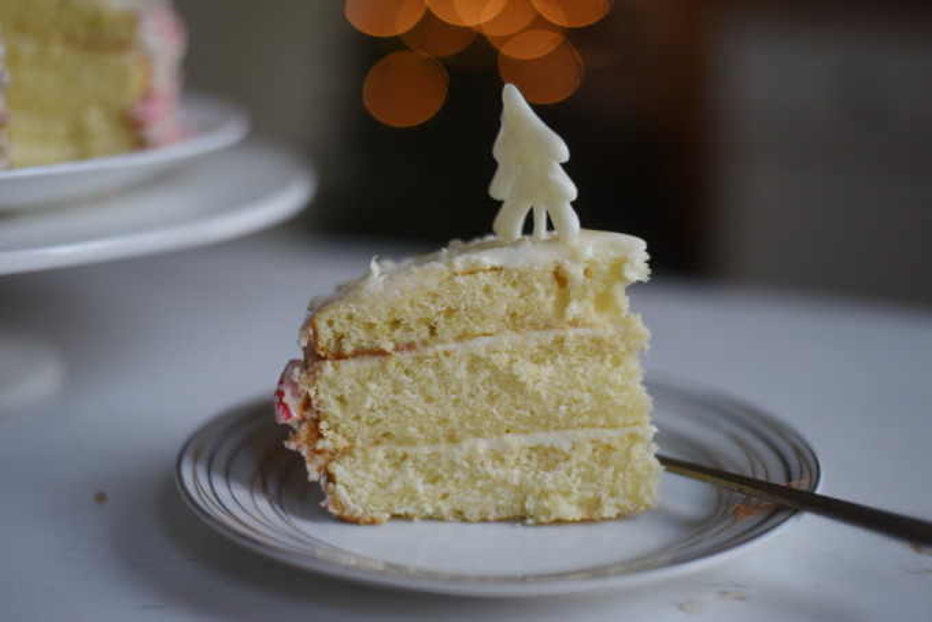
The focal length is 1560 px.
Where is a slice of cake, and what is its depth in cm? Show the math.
Location: (481, 376)
Edge pixels: (304, 458), (646, 277)
Span in pixels = sqrt((646 - 304)^2 + (458 - 277)^2) = 387 px
Real span ≈ 10.1 cm
Depth = focal length * real span / span in pixels = 1560 * 10.1 / 387 = 40.7 cm
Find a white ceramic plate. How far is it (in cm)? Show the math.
Location: (500, 554)
Edge pixels: (204, 515), (813, 488)
Span in pixels = sqrt((813 - 204)^2 + (515 - 488)^2) = 610 px
Real span ≈ 15.2 cm
Depth = focal length * real span / span in pixels = 1560 * 15.2 / 610 = 38.9 cm
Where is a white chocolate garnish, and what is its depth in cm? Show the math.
Location: (531, 173)
Edge pixels: (510, 84), (544, 237)
Span in pixels = sqrt((544 - 510)^2 + (237 - 84)^2) = 157 px
Real span ≈ 4.1 cm
Depth = focal length * real span / span in pixels = 1560 * 4.1 / 157 = 40.7 cm
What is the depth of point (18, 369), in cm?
49.8
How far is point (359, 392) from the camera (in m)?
0.407
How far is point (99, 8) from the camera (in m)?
0.576
